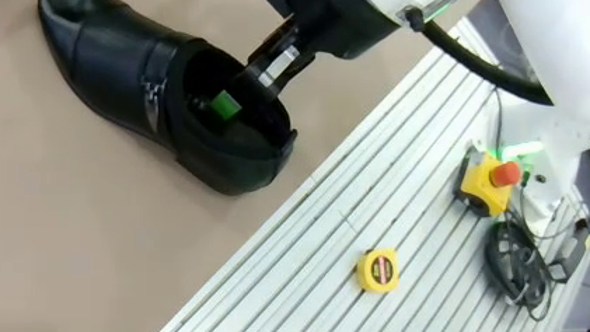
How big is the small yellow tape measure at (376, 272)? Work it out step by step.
True span ≈ 5.7 cm
Endpoints: (376, 250), (376, 292)
Apparent span = 292 − 250 = 42 px
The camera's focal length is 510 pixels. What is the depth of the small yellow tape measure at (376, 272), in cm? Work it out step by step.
Distance from the camera = focal length × true span / apparent span = 510 × 5.7 / 42 = 69.2 cm
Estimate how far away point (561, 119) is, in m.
0.70
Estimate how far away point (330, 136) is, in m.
0.53
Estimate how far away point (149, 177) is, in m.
0.45
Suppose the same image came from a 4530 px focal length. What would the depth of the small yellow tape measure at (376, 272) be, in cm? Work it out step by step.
Distance from the camera = focal length × true span / apparent span = 4530 × 5.7 / 42 = 614.8 cm
